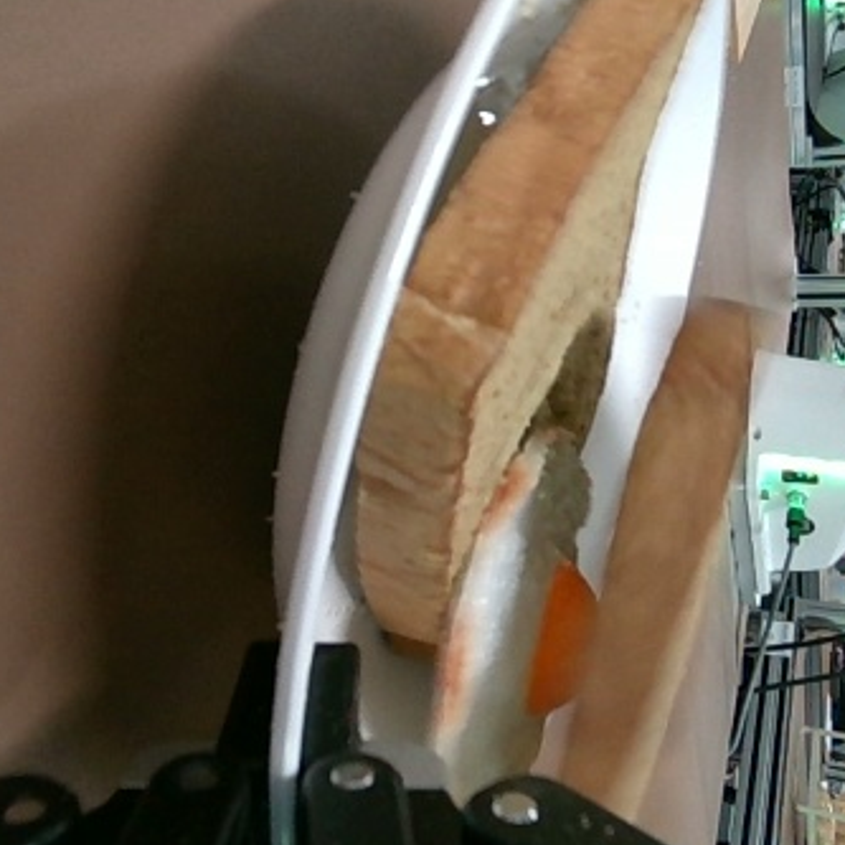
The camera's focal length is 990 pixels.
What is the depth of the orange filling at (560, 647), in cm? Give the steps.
Real size ~ 2.7 cm
Endpoints: (545, 714), (577, 573)
Size in pixels = sqrt((577 - 545)**2 + (714 - 573)**2) = 145 px
Distance from the camera = focal length * real size / size in pixels = 990 * 2.7 / 145 = 18.4 cm
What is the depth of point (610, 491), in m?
0.223
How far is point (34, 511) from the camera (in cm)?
13.3
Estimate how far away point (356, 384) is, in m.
0.118
